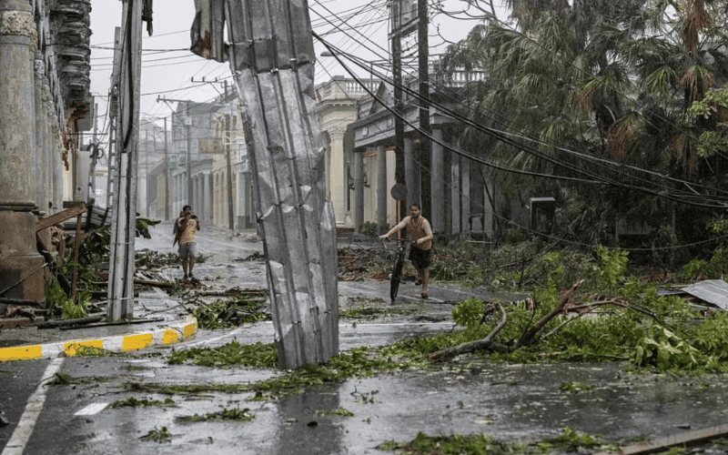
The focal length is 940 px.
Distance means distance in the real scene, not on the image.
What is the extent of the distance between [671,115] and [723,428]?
1718 cm

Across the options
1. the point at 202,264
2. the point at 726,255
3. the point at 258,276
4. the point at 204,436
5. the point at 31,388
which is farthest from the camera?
the point at 202,264

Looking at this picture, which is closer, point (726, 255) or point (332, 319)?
point (332, 319)

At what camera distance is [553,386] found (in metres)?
7.48

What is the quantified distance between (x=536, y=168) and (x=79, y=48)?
1434 cm

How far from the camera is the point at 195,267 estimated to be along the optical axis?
92.0 ft

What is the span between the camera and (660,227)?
22.3 meters

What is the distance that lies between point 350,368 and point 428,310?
6787 mm

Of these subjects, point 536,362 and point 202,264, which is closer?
point 536,362

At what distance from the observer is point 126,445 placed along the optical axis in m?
5.50

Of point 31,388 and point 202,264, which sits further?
point 202,264

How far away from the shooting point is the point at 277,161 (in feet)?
28.2

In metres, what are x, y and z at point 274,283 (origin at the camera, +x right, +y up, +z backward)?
(-0.82, -0.51, -8.60)

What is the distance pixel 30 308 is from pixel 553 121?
51.6 ft

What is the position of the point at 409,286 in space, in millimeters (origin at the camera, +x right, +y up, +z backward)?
(1030, -1315, -20969)

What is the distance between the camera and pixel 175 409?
6.61 metres

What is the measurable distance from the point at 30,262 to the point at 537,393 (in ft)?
27.6

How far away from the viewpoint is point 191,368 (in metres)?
8.88

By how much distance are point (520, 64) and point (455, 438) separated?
21.5 m

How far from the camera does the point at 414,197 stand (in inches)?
1571

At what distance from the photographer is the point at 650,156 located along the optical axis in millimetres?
21891

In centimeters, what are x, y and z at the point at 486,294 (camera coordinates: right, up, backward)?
(243, -133, -1855)

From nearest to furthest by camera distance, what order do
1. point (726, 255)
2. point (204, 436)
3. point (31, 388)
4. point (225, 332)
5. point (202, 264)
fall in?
point (204, 436)
point (31, 388)
point (225, 332)
point (726, 255)
point (202, 264)
